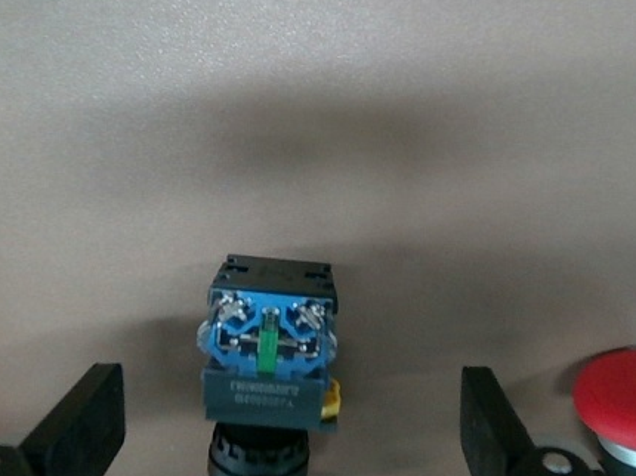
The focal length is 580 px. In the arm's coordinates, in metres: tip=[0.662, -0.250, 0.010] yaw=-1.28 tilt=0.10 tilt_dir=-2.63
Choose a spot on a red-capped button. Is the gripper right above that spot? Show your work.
Red-capped button: at (271, 354)
Going straight down, the gripper lands at: (294, 378)
Error right in the image: about -0.005 m
Error up in the image: about 0.014 m
Image right, in the arm's axes = (cos(yaw), sin(yaw)) = (cos(-1.28), sin(-1.28)) = (0.287, -0.958)
Image up, in the arm's axes = (-sin(yaw), cos(yaw)) = (0.958, 0.287)
Move = error right * image right + error up * image up = -0.005 * (0.287, -0.958) + 0.014 * (0.958, 0.287) = (0.012, 0.009) m
Goal = tip + move = (0.662, -0.250) + (0.012, 0.009) = (0.674, -0.241) m
Length of the move = sqrt(0.012^2 + 0.009^2) = 0.015 m
Lined up (within 0.02 m)? 0.015 < 0.02, so yes
